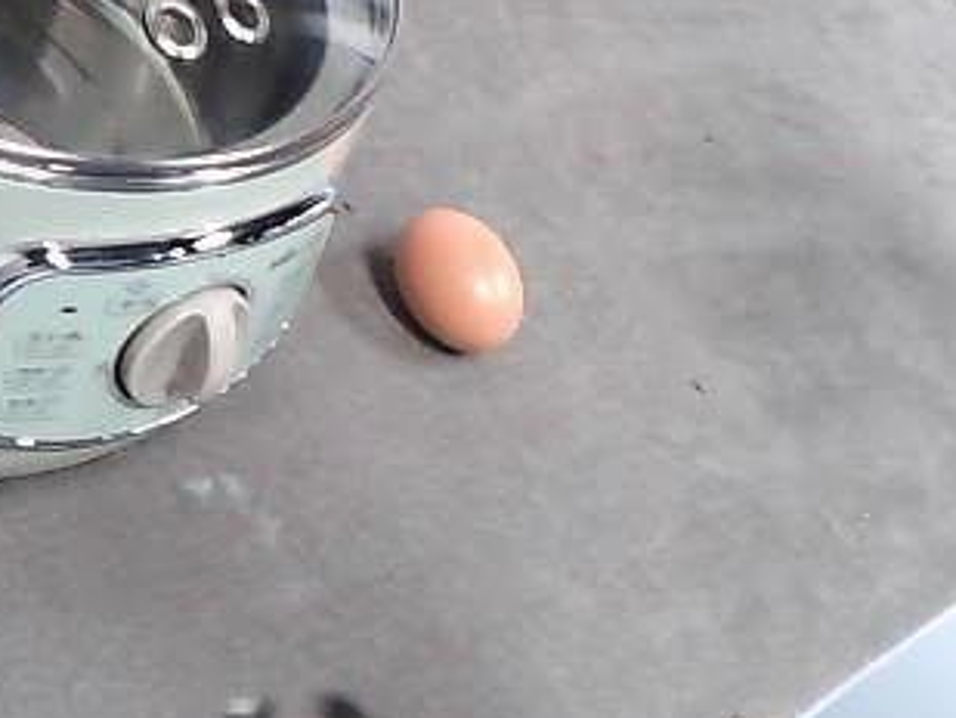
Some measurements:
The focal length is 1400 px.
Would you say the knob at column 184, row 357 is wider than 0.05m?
No.
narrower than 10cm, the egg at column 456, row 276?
Yes.
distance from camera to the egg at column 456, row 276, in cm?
Looks like 52cm.
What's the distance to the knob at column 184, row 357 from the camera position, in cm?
35cm from the camera.
